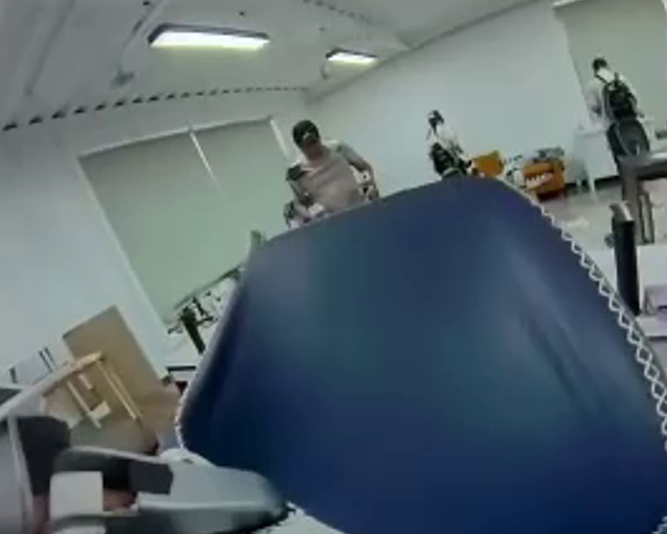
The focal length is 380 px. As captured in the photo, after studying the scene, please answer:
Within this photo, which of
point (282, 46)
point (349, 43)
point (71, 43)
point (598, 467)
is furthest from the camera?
point (349, 43)

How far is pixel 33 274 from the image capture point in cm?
261.2

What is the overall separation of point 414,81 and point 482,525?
578.8 cm

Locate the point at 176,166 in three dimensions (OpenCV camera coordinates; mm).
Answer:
(-1739, -1204, 4162)

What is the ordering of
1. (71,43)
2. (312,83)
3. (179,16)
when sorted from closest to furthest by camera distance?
(71,43), (179,16), (312,83)

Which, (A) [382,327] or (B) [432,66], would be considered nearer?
(A) [382,327]

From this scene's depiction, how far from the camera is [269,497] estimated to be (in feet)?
0.469

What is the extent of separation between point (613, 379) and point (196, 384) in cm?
34.5

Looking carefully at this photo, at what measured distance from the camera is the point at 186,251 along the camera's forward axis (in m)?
4.057

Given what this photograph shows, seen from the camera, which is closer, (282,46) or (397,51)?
(282,46)

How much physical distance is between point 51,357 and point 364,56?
15.609ft

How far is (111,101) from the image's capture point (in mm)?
3390

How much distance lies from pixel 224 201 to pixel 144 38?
2.380 metres

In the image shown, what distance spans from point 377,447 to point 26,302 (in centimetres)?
336.6

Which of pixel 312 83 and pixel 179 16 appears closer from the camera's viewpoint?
pixel 179 16

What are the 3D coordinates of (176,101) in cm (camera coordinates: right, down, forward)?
(-176.1, -202.3, 423.8)

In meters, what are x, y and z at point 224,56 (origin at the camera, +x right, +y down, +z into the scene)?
(-1.039, -2.212, 3.736)

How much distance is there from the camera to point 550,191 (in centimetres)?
460.5

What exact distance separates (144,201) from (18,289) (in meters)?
1.599

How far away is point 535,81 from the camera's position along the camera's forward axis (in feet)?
15.133

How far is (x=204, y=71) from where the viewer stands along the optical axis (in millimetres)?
3865

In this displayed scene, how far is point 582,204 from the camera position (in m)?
4.012

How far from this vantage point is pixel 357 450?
303mm
